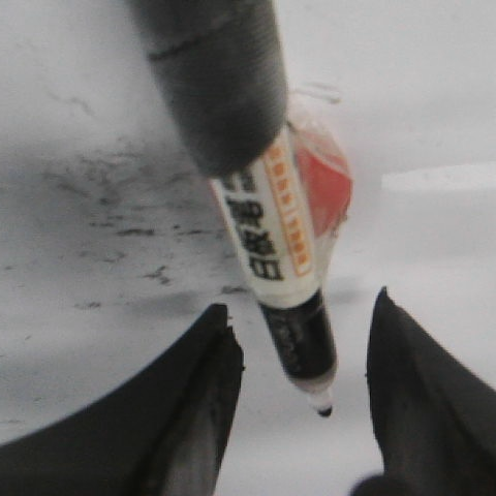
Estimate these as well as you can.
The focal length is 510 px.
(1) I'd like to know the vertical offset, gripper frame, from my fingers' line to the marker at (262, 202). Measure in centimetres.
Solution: up by 4.6 centimeters
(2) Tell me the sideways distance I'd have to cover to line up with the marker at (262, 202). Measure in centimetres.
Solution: left by 0.7 centimeters
